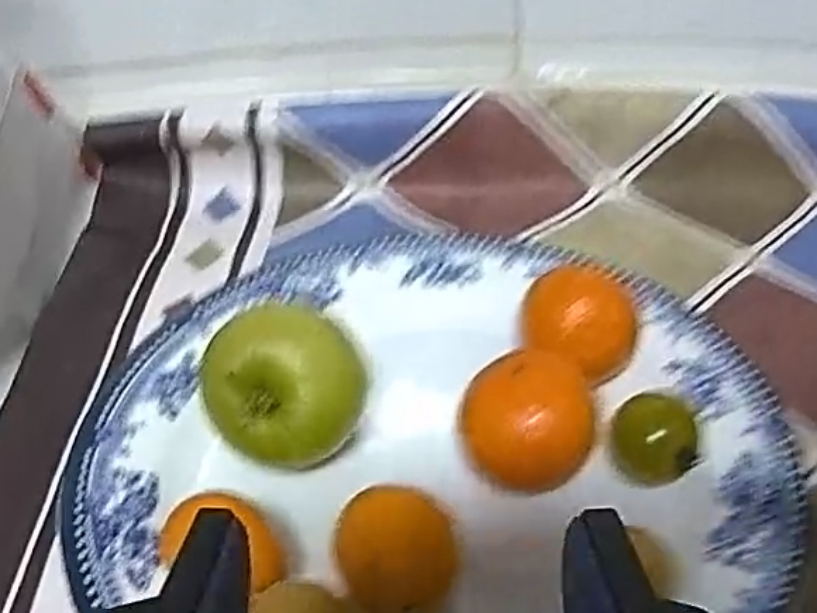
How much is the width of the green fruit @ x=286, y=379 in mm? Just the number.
48

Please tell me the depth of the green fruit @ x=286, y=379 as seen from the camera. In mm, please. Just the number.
238

